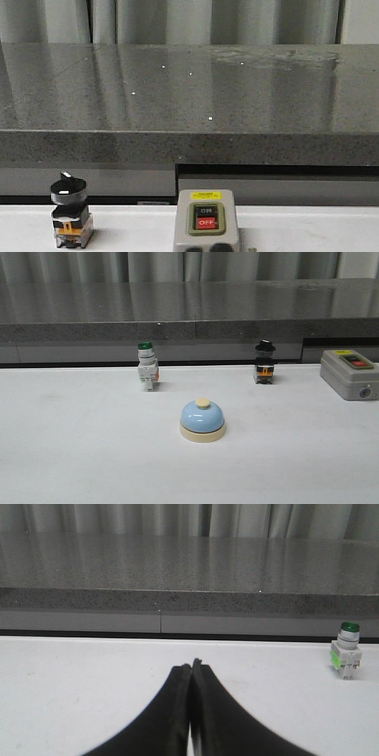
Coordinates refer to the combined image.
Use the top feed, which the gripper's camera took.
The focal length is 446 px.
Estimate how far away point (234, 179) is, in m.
0.503
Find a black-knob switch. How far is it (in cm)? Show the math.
Pixel: (69, 211)
Endpoints: (67, 172), (75, 247)
Apparent size = sqrt((75 - 67)^2 + (247 - 172)^2) = 75 px
Real size ≈ 7.4 cm
Distance = focal length * real size / apparent size = 446 * 7.4 / 75 = 44.0 cm
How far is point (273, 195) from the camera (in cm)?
51.2
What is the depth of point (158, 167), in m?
0.500
